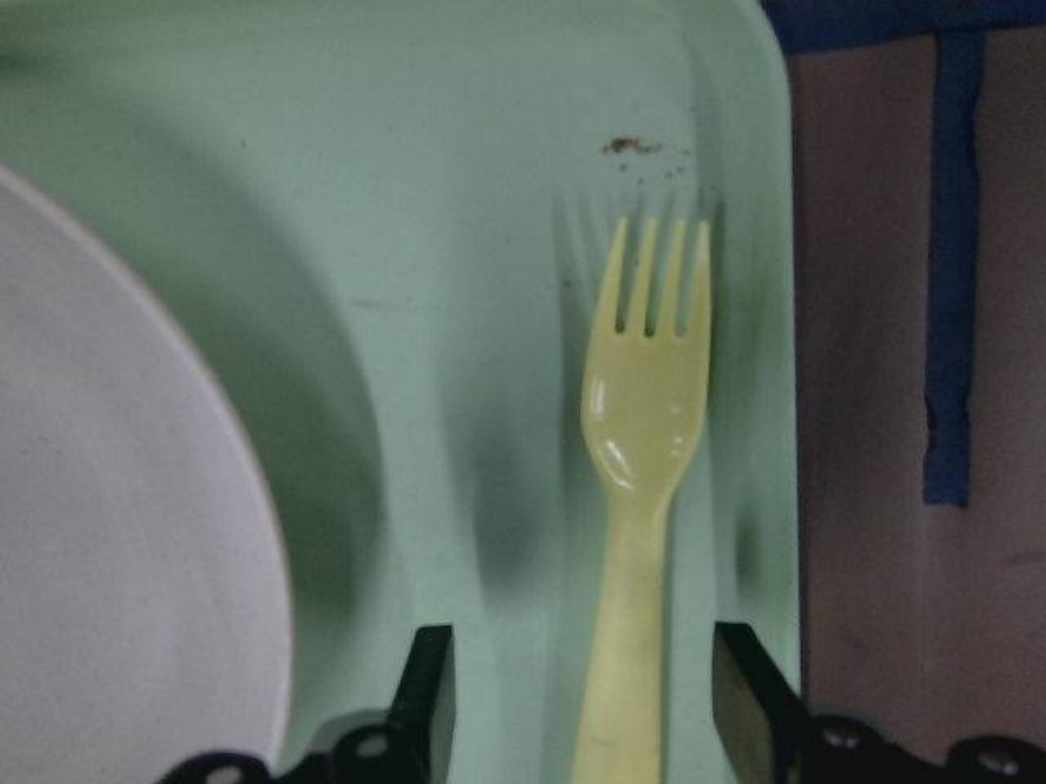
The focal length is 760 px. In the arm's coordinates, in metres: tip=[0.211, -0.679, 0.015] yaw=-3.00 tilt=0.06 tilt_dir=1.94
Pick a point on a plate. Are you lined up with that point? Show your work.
Plate: pixel (147, 596)
Where the gripper would land: (578, 638)
Offset right in the image ≈ -0.095 m
Offset up in the image ≈ 0.016 m
Image right, in the arm's axes = (cos(yaw), sin(yaw)) = (cos(-3.00), sin(-3.00)) = (-0.990, -0.141)
Image up, in the arm's axes = (-sin(yaw), cos(yaw)) = (0.141, -0.990)
Move = offset right · image right + offset up · image up = -0.095 · (-0.990, -0.141) + 0.016 · (0.141, -0.990) = (0.096, -0.002) m
New position = tip + move = (0.211, -0.679) + (0.096, -0.002) = (0.307, -0.681) m
Length of the move = √(0.096² + (-0.002)²) = 0.096 m
Lined up (within 0.02 m)? 0.096 ≥ 0.02, so no
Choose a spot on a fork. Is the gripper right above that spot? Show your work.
Fork: pixel (644, 391)
Where the gripper would land: (578, 638)
Offset right in the image ≈ 0.013 m
Offset up in the image ≈ 0.059 m
Image right, in the arm's axes = (cos(yaw), sin(yaw)) = (cos(-3.00), sin(-3.00)) = (-0.990, -0.141)
Image up, in the arm's axes = (-sin(yaw), cos(yaw)) = (0.141, -0.990)
Move = offset right · image right + offset up · image up = 0.013 · (-0.990, -0.141) + 0.059 · (0.141, -0.990) = (-0.005, -0.060) m
New position = tip + move = (0.211, -0.679) + (-0.005, -0.060) = (0.206, -0.739) m
Length of the move = √((-0.005)² + (-0.060)²) = 0.060 m
Lined up (within 0.02 m)? 0.060 ≥ 0.02, so no
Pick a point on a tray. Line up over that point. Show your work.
Tray: pixel (368, 196)
Where the gripper would land: (578, 638)
Offset right in the image ≈ -0.041 m
Offset up in the image ≈ 0.099 m
Image right, in the arm's axes = (cos(yaw), sin(yaw)) = (cos(-3.00), sin(-3.00)) = (-0.990, -0.141)
Image up, in the arm's axes = (-sin(yaw), cos(yaw)) = (0.141, -0.990)
Move = offset right · image right + offset up · image up = -0.041 · (-0.990, -0.141) + 0.099 · (0.141, -0.990) = (0.055, -0.092) m
New position = tip + move = (0.211, -0.679) + (0.055, -0.092) = (0.266, -0.771) m
Length of the move = √(0.055² + (-0.092)²) = 0.107 m
Lined up before moving (within 0.02 m)? 0.107 ≥ 0.02, so no
